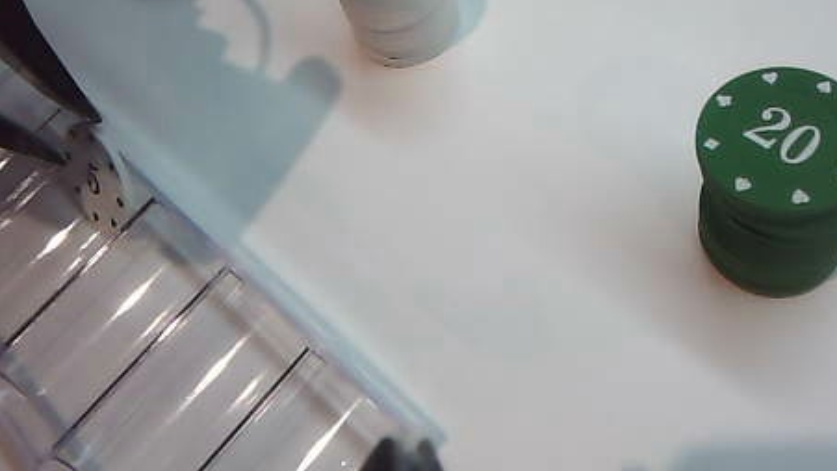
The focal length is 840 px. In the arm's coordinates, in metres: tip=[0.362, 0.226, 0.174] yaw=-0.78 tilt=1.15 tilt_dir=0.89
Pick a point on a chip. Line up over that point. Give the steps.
Chip: at (104, 191)
Going straight down, the gripper lands: below the image
Offset right in the image: about -0.151 m
Offset up in the image: about 0.113 m
Image right, in the arm's axes = (cos(yaw), sin(yaw)) = (cos(-0.78), sin(-0.78)) = (0.711, -0.703)
Image up, in the arm's axes = (-sin(yaw), cos(yaw)) = (0.703, 0.711)
Move = offset right * image right + offset up * image up = -0.151 * (0.711, -0.703) + 0.113 * (0.703, 0.711) = (-0.028, 0.186) m
New position = tip + move = (0.362, 0.226) + (-0.028, 0.186) = (0.334, 0.412) m
Distance to move = sqrt((-0.028)^2 + 0.186^2) = 0.188 m
Lined up to begin with (within 0.02 m)? 0.188 >= 0.02, so no
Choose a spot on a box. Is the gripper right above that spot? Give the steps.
Box: at (158, 377)
Going straight down, the gripper lands: below the image
Offset right in the image: about -0.124 m
Offset up in the image: about 0.053 m
Image right, in the arm's axes = (cos(yaw), sin(yaw)) = (cos(-0.78), sin(-0.78)) = (0.711, -0.703)
Image up, in the arm's axes = (-sin(yaw), cos(yaw)) = (0.703, 0.711)
Move = offset right * image right + offset up * image up = -0.124 * (0.711, -0.703) + 0.053 * (0.703, 0.711) = (-0.051, 0.125) m
New position = tip + move = (0.362, 0.226) + (-0.051, 0.125) = (0.311, 0.351) m
Distance to move = sqrt((-0.051)^2 + 0.125^2) = 0.135 m
Lined up (within 0.02 m)? 0.135 >= 0.02, so no
